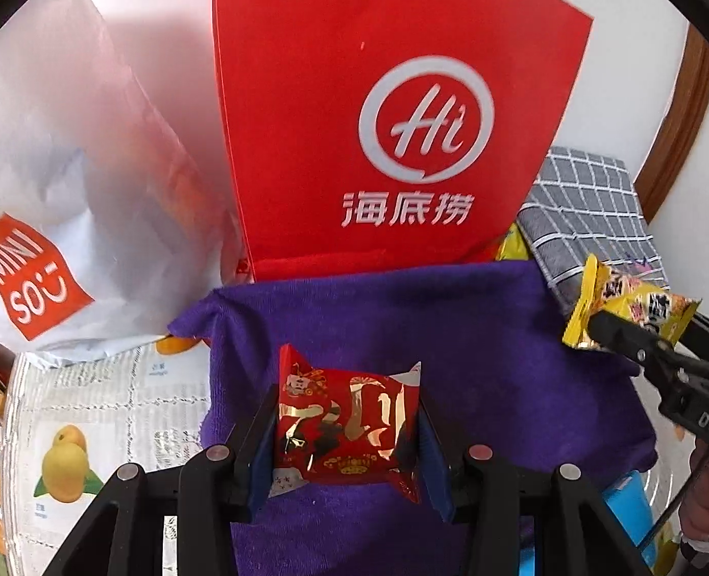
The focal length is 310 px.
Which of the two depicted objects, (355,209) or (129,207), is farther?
(355,209)

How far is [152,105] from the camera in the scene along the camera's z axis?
0.502 feet

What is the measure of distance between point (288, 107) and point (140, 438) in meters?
0.23

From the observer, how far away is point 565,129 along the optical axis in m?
0.31

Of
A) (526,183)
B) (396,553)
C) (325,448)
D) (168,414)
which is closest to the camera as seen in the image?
(325,448)

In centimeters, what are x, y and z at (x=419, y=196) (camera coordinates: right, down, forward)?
(4.4, -6.2, 20.4)

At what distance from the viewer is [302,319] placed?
231 millimetres

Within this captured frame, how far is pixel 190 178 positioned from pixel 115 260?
3.17 inches

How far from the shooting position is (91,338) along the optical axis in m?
0.17

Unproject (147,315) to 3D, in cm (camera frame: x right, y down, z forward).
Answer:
(-14.4, 1.6, 18.4)

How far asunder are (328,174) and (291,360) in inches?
4.69

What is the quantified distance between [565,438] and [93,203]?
0.35 meters

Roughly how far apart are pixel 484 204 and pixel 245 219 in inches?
6.80

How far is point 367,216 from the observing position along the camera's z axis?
0.21m

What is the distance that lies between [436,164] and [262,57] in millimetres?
121

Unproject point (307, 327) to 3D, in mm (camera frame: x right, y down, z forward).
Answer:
(-35, 29, 232)

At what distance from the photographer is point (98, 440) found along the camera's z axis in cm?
15.4

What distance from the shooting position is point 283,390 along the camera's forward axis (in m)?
0.09

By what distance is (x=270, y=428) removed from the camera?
0.08 m

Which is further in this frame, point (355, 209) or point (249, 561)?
point (355, 209)

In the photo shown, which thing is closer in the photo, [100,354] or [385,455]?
[385,455]

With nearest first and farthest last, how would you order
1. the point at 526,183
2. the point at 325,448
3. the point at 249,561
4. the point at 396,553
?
1. the point at 325,448
2. the point at 249,561
3. the point at 396,553
4. the point at 526,183

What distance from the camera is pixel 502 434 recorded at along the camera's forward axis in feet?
0.63
